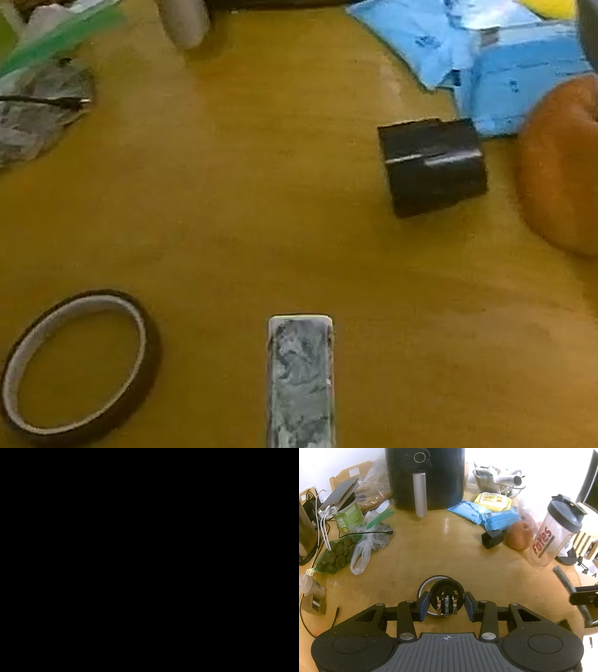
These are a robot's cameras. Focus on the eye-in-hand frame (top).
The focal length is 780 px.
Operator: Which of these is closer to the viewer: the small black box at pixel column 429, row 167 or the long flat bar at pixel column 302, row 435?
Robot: The long flat bar is nearer the lens.
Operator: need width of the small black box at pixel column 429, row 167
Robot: I'd put it at 4.6 centimeters.
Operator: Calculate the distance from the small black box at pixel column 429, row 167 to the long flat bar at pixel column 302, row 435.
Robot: They're about 24.1 centimeters apart.
